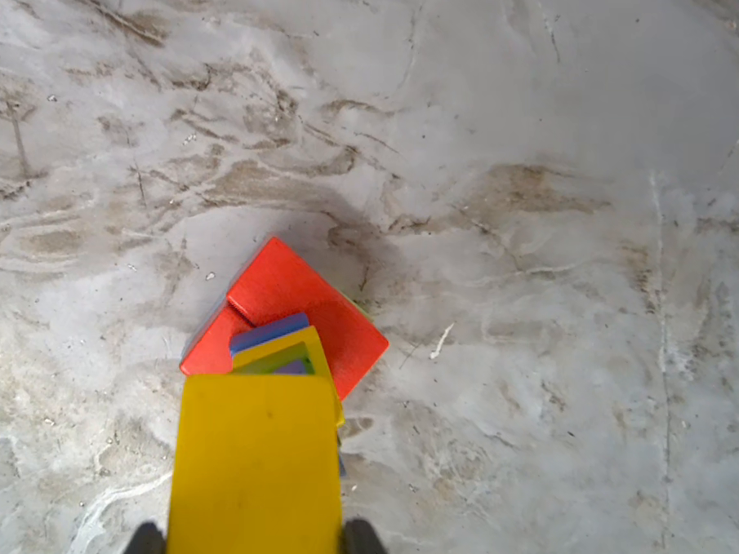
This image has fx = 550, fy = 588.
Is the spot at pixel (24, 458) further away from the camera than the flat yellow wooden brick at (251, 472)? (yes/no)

Yes.

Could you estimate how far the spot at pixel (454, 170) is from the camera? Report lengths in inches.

~10.3 inches.

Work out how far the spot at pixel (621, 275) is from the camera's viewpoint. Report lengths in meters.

~0.283 meters.

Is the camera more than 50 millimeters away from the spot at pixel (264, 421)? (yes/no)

Yes.

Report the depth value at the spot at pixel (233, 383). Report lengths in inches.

~4.0 inches.

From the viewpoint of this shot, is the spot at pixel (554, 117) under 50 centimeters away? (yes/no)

Yes.

